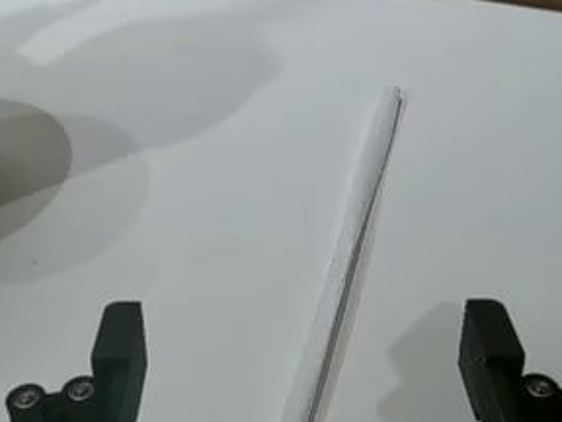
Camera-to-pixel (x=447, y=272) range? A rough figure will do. Maybe 28 cm.
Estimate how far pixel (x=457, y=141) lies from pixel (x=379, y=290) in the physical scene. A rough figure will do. Close to 9 cm.
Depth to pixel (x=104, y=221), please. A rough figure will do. 30 cm.
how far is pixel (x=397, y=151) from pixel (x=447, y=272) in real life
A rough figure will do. My estimate is 6 cm.
